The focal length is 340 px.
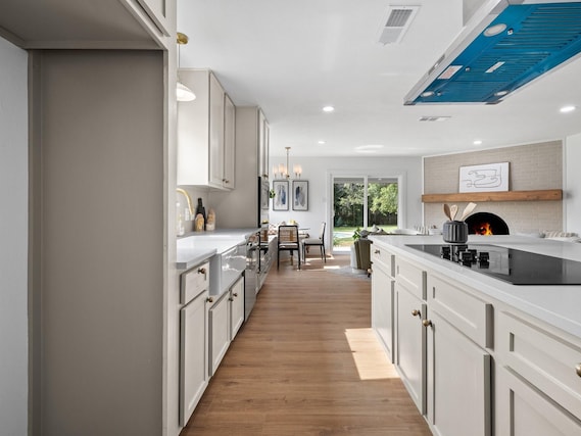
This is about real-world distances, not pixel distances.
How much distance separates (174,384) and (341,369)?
1.19 m

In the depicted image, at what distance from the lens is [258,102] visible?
411cm

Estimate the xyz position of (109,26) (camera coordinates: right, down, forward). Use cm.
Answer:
(-66, -70, 127)

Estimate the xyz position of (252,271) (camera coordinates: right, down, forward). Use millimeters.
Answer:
(-379, 538, 3475)

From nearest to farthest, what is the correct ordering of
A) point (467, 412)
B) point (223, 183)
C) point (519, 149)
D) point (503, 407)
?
point (503, 407)
point (467, 412)
point (223, 183)
point (519, 149)

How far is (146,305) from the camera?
57.1 inches

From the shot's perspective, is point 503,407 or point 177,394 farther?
point 177,394

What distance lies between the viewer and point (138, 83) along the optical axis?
1.46 meters

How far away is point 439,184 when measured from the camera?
26.1ft

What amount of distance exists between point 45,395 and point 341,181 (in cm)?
760

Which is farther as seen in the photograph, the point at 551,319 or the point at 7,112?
the point at 7,112

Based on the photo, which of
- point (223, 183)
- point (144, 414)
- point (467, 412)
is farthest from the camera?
point (223, 183)

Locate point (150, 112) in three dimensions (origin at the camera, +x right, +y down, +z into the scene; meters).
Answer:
(-0.59, -0.44, 1.46)

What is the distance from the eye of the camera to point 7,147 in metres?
1.30

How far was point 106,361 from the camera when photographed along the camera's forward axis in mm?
1455

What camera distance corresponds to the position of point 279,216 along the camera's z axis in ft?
27.5

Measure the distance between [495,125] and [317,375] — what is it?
4817 millimetres

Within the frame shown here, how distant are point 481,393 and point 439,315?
38 cm

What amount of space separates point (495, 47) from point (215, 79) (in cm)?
266

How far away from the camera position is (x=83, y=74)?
146 cm

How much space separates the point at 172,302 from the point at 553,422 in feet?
4.32

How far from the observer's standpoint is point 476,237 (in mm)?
2507
